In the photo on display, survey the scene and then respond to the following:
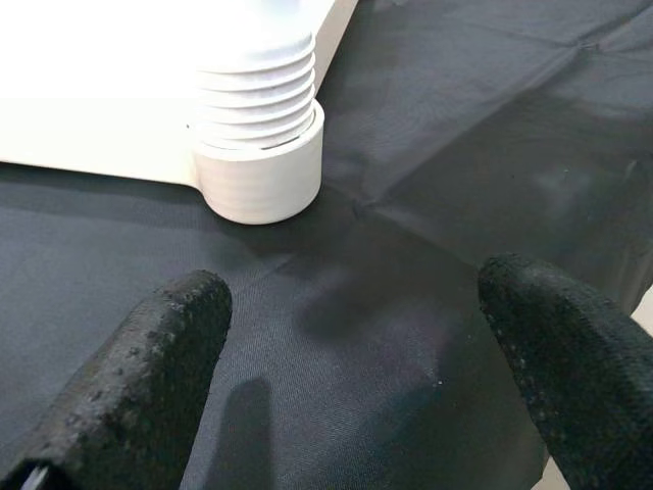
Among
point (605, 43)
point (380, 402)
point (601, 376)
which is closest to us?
point (601, 376)

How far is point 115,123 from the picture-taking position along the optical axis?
0.177 meters

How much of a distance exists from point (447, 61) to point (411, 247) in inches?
7.36

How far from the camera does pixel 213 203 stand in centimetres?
17.5

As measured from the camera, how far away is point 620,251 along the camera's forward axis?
0.583 feet

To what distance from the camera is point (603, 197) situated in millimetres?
194

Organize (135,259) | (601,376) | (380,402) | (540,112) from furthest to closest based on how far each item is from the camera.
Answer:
(540,112), (135,259), (380,402), (601,376)

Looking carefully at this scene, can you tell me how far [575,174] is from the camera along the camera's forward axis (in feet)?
0.660

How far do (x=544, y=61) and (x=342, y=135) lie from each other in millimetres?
170

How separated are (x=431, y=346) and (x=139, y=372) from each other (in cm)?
10.2

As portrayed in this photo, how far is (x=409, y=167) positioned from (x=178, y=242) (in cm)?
11.2

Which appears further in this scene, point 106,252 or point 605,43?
point 605,43

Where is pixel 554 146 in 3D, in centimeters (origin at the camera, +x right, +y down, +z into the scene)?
(11.7, -5.2, 21.5)

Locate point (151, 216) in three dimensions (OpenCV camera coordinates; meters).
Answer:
(-0.077, -0.012, 0.178)

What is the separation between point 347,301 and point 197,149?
0.081m

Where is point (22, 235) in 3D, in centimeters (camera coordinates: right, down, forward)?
(-12.9, -0.4, 17.2)

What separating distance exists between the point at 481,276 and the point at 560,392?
0.034 meters

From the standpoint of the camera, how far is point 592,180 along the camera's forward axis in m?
0.200

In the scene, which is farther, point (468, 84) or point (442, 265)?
point (468, 84)

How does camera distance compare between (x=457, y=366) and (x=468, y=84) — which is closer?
(x=457, y=366)

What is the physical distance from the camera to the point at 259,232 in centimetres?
17.2

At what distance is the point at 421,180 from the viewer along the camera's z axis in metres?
0.195

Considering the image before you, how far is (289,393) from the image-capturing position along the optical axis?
12.7cm
